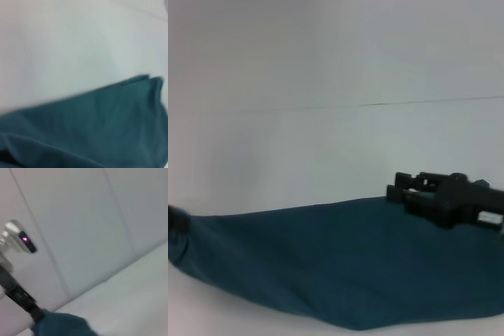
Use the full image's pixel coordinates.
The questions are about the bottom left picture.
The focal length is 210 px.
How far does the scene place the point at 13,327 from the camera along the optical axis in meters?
0.762

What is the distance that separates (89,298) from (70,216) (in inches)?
12.98

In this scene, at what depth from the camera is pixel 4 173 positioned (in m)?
0.752

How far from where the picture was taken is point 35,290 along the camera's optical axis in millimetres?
791

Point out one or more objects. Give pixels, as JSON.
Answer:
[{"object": "blue shirt", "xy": [62, 324]}]

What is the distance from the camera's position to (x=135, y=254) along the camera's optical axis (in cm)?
100.1

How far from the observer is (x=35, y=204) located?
2.601 ft

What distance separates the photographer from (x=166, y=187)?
1077mm

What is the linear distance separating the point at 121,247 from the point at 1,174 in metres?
0.554

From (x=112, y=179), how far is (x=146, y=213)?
9.28 inches

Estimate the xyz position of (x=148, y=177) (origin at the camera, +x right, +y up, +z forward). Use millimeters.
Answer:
(317, 365, 1027)

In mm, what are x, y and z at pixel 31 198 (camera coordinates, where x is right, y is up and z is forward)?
(-187, 195, 788)

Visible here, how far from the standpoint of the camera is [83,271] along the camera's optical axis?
2.879ft

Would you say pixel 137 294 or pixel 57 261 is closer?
pixel 137 294

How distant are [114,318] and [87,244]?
1.262 ft

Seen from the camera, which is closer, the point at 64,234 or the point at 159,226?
the point at 64,234

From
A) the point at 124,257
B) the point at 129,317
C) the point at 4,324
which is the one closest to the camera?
the point at 129,317

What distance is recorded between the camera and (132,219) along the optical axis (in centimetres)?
98.7
